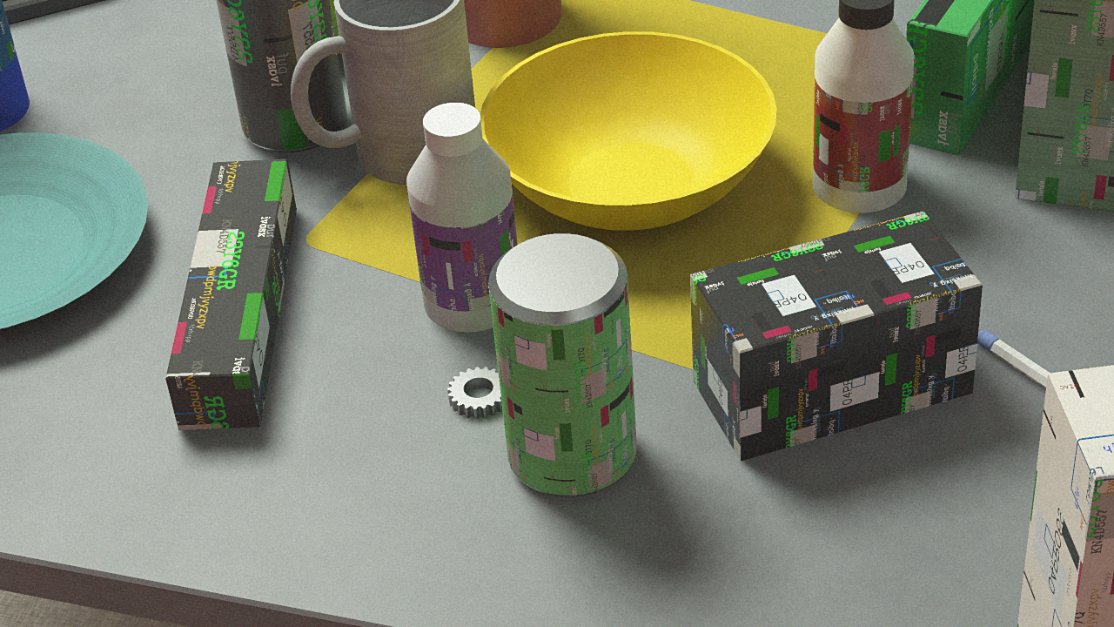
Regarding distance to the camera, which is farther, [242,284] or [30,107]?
[30,107]

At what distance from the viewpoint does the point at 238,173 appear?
1203 mm

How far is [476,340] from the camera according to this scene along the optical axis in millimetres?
1137

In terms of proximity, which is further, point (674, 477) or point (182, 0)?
point (182, 0)

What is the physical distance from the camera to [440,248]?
1.107 meters

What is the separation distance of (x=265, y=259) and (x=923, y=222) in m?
0.355

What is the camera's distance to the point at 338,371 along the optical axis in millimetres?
1126

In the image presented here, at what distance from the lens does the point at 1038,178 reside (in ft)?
3.892

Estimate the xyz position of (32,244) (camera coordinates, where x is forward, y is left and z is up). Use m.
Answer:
(1.221, 0.307, 0.041)

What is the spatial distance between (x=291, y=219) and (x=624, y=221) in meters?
0.202

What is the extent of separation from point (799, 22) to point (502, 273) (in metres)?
0.444

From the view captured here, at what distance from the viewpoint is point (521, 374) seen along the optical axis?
0.993 metres

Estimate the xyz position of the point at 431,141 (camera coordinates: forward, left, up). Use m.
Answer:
(1.080, 0.065, 0.089)

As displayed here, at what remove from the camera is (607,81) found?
1268 millimetres

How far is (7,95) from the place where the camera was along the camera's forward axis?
1.310 meters

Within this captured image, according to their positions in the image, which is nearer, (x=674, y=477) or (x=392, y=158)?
(x=674, y=477)

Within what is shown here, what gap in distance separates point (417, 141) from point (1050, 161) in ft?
1.197

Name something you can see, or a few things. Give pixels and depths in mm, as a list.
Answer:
- box (834,333): 1019 mm
- gear (471,383): 1105 mm
